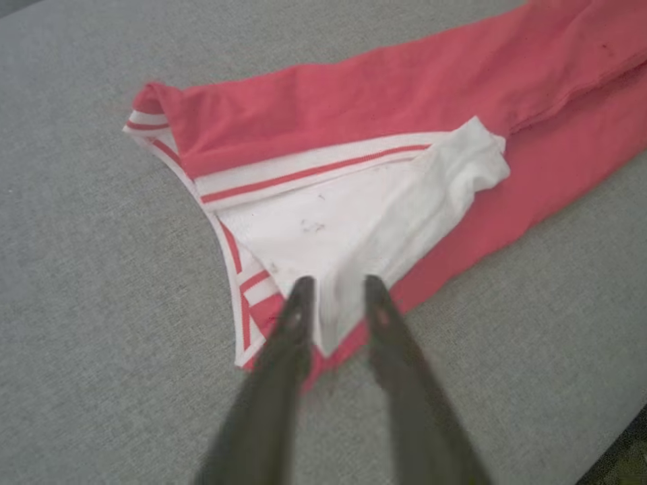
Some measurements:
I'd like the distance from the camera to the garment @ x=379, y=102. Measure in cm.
18.1 cm
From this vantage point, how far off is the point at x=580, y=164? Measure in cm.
18.7 cm
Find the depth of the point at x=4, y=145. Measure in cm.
18.9 cm
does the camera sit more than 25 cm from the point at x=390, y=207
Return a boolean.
False
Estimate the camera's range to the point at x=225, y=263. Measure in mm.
166 mm
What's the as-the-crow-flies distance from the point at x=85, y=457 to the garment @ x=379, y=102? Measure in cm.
21.8 cm
